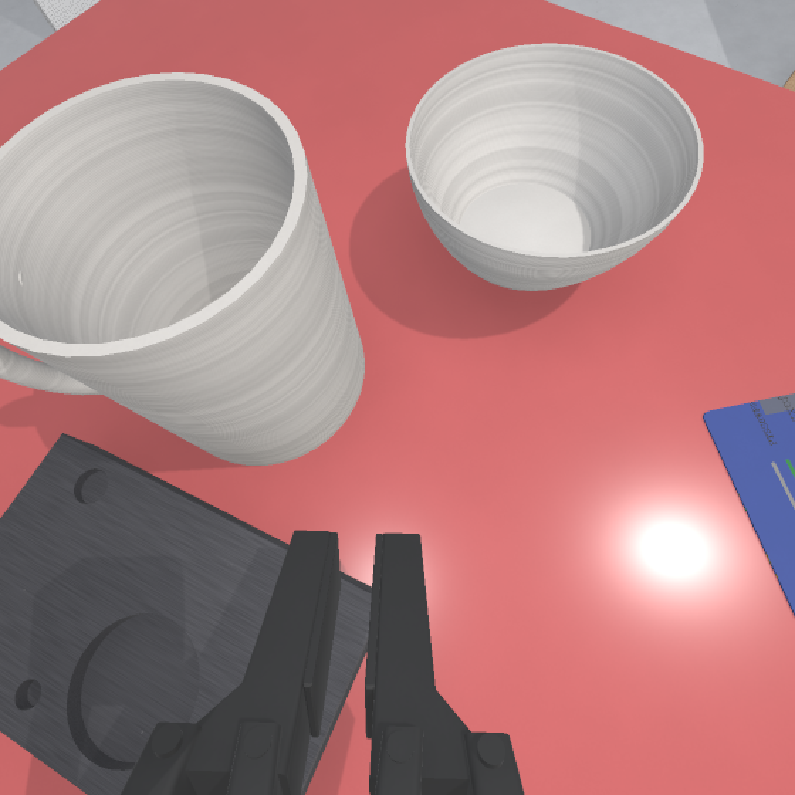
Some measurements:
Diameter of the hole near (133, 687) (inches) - 1.7 in
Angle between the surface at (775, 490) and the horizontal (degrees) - 0°
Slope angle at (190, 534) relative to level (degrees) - 0°
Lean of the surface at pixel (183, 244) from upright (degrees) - 0°
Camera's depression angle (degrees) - 69°
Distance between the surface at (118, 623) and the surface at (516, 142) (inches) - 10.1 in
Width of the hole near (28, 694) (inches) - 0.3 in
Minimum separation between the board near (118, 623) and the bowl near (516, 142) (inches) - 4.7 in
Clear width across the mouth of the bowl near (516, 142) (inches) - 4.1 in
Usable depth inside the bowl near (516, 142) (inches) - 2.0 in
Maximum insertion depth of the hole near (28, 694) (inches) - 0.2 in
